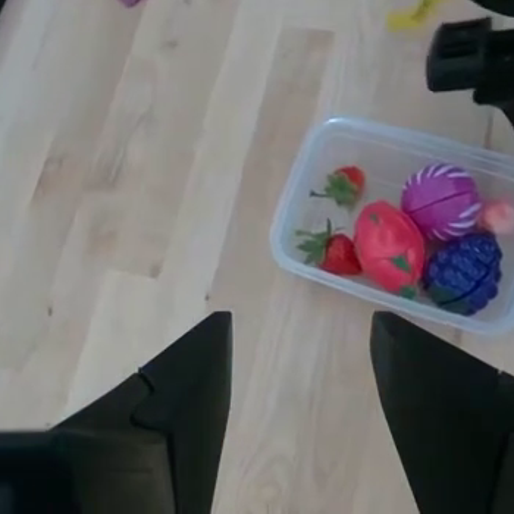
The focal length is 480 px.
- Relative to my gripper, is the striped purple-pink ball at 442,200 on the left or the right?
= right
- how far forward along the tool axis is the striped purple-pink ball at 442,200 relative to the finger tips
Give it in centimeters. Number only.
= 21.9
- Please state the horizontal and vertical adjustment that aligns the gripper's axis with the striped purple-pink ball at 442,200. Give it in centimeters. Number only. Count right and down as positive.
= 11.1, 2.0
